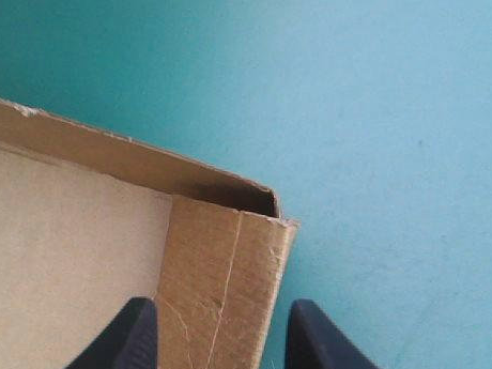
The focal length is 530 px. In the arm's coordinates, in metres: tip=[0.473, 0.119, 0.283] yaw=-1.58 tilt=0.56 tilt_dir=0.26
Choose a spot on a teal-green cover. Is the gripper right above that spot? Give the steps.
Teal-green cover: pixel (408, 126)
Where the gripper would land: (255, 316)
Gap right in the image ≈ 0.083 m
Gap up in the image ≈ 0.110 m
Image right, in the arm's axes = (cos(yaw), sin(yaw)) = (cos(-1.58), sin(-1.58)) = (-0.009, -1.000)
Image up, in the arm's axes = (-sin(yaw), cos(yaw)) = (1.000, -0.009)
Move = gap right · image right + gap up · image up = 0.083 · (-0.009, -1.000) + 0.110 · (1.000, -0.009) = (0.109, -0.084) m
New position = tip + move = (0.473, 0.119) + (0.109, -0.084) = (0.582, 0.035) m
Distance to move = √(0.109² + (-0.084)²) = 0.138 m
Lined up (within 0.02 m)? 0.138 ≥ 0.02, so no
